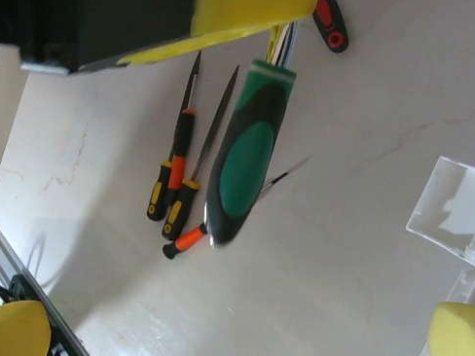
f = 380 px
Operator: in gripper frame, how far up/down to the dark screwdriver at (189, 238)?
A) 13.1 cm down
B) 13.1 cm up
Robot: A
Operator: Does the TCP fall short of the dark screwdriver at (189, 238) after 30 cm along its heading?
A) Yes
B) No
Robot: B
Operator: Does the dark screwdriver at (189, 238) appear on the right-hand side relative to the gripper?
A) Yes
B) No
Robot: B
